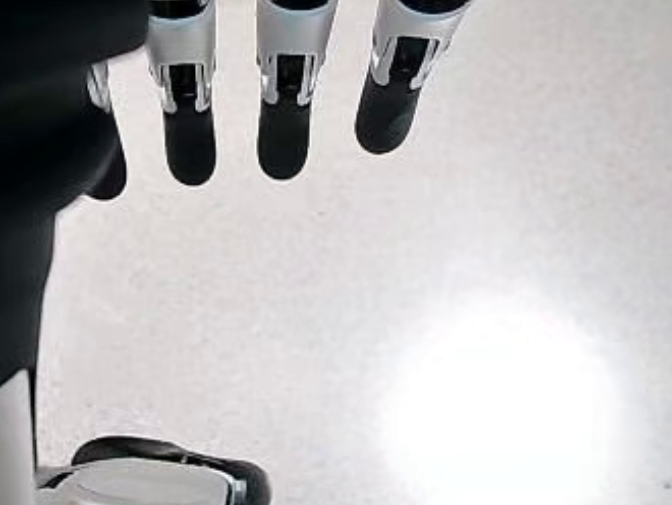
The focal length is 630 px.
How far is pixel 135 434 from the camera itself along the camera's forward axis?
0.62 m

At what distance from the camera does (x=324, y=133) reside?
0.78 metres

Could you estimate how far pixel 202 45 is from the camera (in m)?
0.14

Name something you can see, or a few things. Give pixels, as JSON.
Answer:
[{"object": "floor", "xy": [585, 229]}]

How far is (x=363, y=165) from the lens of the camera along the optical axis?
0.76m
